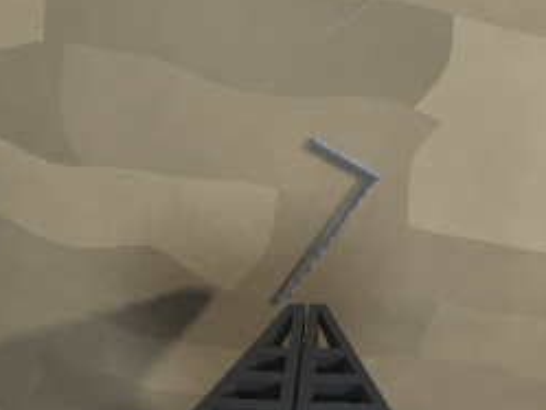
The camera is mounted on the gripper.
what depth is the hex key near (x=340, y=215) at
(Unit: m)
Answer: Around 0.160 m.
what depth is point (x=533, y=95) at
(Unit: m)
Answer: Around 0.135 m.
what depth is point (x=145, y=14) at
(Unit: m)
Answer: Around 0.140 m.
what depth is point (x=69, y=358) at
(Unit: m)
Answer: Around 0.220 m.
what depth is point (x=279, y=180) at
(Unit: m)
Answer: Around 0.160 m.
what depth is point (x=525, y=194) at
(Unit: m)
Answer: Around 0.151 m.
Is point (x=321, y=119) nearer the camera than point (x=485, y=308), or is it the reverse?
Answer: Point (x=321, y=119) sits closer.
